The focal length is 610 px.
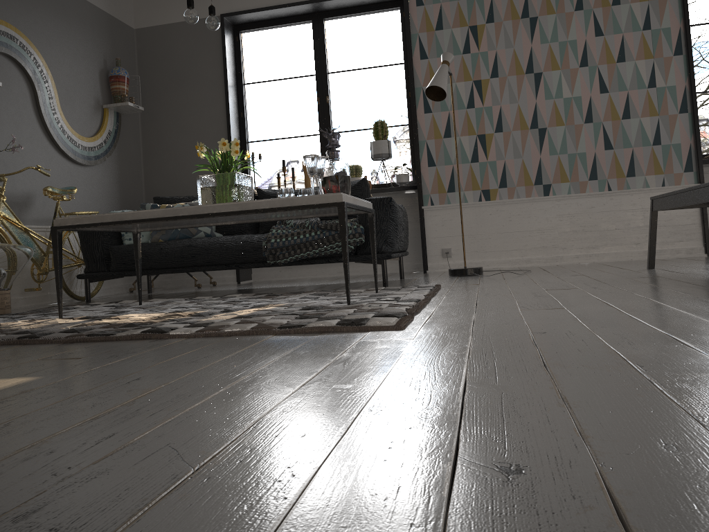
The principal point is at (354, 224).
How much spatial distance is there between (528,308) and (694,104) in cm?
378

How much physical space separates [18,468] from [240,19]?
5756 mm

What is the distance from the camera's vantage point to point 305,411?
100 centimetres

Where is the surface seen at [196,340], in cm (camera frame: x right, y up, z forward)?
(-51, -38, 199)

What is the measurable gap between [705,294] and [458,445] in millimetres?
1899

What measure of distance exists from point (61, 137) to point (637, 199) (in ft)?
15.6

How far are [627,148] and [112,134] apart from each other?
455cm

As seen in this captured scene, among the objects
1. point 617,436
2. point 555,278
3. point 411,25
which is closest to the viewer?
point 617,436

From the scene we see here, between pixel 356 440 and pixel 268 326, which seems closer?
pixel 356 440

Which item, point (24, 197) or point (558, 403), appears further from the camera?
point (24, 197)

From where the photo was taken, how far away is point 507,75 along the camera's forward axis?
540cm

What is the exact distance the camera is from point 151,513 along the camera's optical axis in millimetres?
641

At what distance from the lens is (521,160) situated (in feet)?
17.6

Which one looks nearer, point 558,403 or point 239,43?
point 558,403

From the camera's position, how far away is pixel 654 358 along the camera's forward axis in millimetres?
1224

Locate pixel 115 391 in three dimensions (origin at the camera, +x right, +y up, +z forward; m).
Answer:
(-0.49, -0.35, 1.27)

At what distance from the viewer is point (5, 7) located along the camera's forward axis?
4.48 m

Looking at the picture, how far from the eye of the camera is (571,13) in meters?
5.30

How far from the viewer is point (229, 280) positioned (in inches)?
232

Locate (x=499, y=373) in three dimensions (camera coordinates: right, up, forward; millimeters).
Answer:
(285, -293, 1206)

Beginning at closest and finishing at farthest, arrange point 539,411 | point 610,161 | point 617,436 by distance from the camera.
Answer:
point 617,436, point 539,411, point 610,161

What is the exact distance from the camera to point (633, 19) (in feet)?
17.1

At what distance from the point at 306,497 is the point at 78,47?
5.49m
